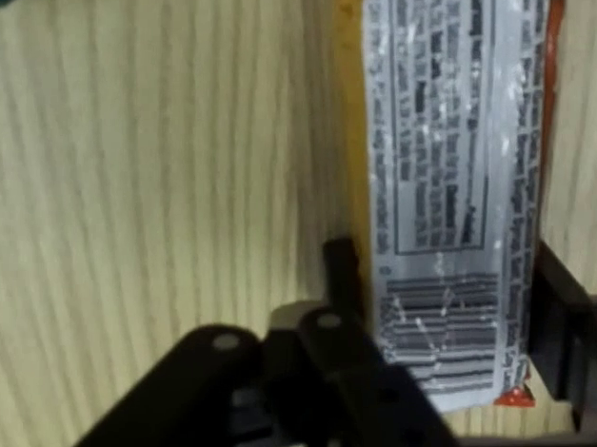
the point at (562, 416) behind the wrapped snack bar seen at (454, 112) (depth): 0.07 m
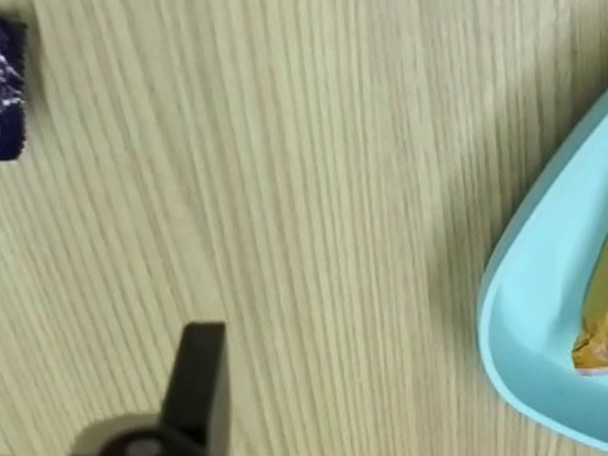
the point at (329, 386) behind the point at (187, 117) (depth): 0.07 m
